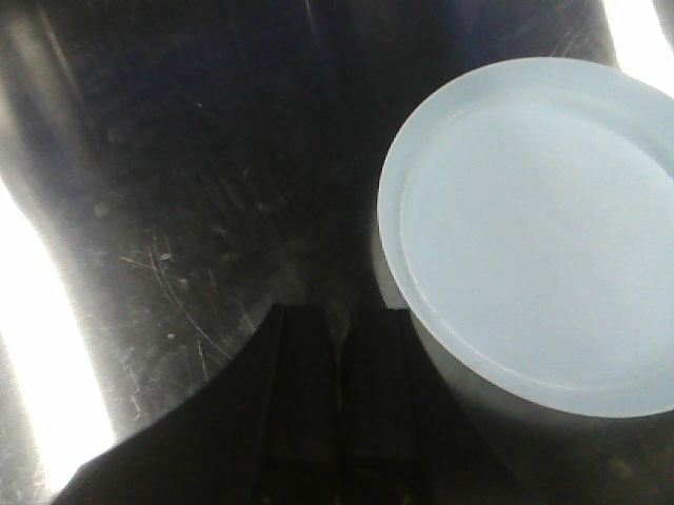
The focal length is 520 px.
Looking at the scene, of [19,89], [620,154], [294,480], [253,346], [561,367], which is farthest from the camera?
[19,89]

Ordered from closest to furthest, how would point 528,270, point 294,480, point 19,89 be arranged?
point 294,480, point 528,270, point 19,89

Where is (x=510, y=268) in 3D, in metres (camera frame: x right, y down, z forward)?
(0.095, 0.020, 0.265)

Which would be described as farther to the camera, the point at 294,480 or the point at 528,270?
the point at 528,270

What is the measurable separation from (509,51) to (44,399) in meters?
0.325

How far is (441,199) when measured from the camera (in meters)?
0.283

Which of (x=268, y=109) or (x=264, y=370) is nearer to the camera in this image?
(x=264, y=370)

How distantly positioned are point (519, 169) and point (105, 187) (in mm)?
236

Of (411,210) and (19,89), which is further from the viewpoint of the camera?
(19,89)

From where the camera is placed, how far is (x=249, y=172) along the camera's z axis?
300 millimetres

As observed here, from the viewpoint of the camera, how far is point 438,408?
80 millimetres

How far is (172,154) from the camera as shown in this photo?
1.020ft

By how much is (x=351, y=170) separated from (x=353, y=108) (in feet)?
0.147

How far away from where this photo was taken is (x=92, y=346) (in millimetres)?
253

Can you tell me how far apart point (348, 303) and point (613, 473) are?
0.445ft

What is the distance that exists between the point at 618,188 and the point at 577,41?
4.33 inches

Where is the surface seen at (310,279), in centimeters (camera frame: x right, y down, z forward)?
(-0.7, 2.5, 26.6)

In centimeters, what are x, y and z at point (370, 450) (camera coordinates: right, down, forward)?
(0.6, 3.1, 7.2)

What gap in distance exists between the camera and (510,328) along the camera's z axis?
25.0cm

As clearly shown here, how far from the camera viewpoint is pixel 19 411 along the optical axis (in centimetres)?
24.0

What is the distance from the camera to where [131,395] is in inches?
9.62

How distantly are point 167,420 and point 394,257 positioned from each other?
200 millimetres

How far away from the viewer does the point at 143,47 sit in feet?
1.156
